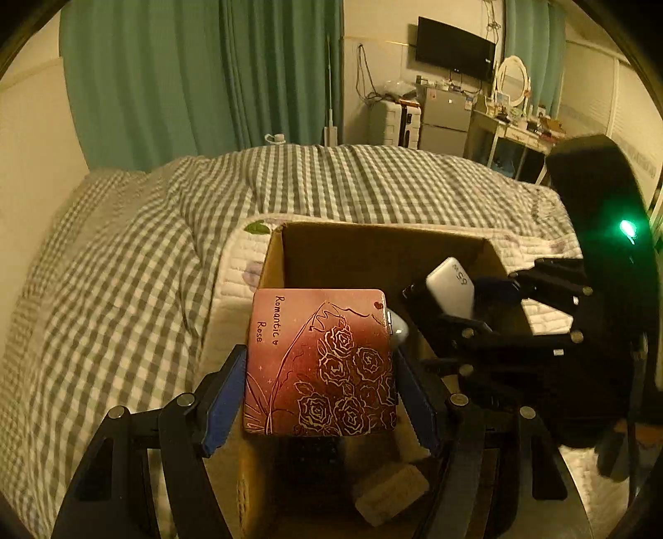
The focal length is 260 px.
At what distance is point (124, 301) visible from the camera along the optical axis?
203mm

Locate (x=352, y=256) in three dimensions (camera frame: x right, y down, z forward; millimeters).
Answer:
(25, -23, 208)

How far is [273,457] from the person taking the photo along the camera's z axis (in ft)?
0.47

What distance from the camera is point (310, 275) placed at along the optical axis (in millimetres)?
228

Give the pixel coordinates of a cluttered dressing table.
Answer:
(518, 125)

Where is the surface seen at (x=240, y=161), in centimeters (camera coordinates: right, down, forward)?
(-16.0, -24.3, 44.8)

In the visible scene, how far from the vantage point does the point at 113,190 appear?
0.44 meters

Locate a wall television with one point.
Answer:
(456, 48)

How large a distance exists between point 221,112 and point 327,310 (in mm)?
2000

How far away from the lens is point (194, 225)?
0.31 meters

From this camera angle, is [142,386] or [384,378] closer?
[384,378]

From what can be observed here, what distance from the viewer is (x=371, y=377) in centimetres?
10.4

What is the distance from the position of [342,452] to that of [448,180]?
0.46m

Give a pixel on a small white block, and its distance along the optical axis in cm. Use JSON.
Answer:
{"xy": [390, 494], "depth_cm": 12.1}

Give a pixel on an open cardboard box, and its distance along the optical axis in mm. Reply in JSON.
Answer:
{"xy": [373, 236], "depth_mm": 193}

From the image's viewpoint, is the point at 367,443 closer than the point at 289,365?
No

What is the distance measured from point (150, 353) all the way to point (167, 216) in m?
0.21

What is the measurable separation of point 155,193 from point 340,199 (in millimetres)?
334

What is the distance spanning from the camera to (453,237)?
187 mm

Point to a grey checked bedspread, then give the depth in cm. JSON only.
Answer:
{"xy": [124, 270], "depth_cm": 22.3}

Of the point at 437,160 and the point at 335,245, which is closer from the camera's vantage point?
the point at 335,245

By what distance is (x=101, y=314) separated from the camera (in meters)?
0.18
